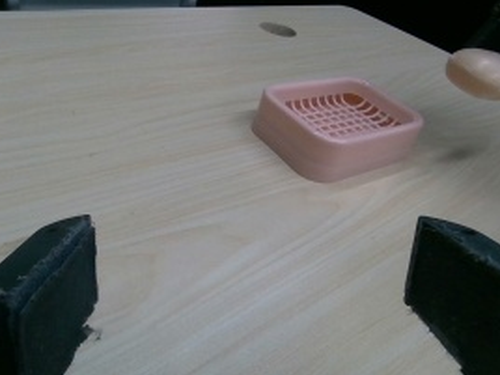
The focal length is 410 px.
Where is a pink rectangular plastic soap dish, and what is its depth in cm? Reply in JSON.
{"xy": [314, 133], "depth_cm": 27.7}
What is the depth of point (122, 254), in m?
0.21
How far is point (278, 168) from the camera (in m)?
0.29
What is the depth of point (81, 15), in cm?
43.2
